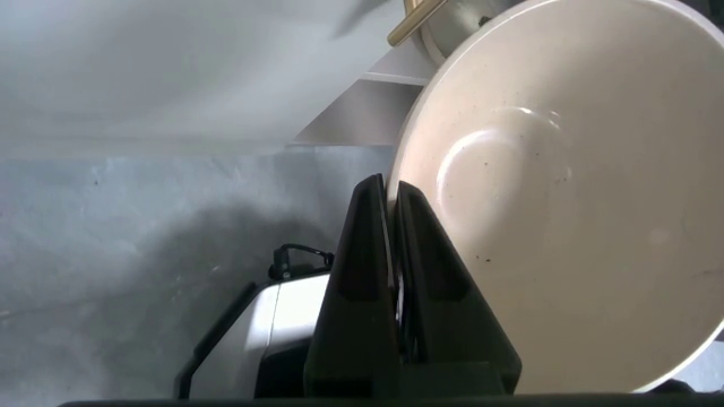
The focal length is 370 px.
<question>Distance to the spot at (37, 351) exceeds distance to the spot at (574, 22) by how much in cm? Number only.</question>
<answer>43.3</answer>
<question>Checking: how far is the spot at (434, 174) from my camera right now in cm? Number only.</question>
<answer>16.0</answer>
<question>How far away does the spot at (272, 325) sit from the point where this was shot in cm? Number only.</question>
<answer>50.5</answer>
